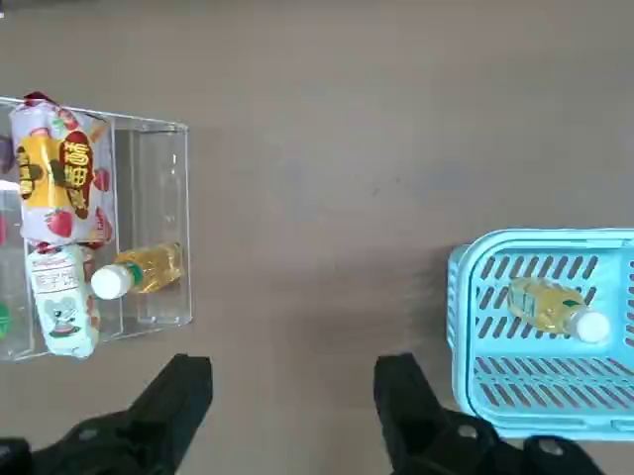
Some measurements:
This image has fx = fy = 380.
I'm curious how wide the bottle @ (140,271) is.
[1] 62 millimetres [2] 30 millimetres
[1]
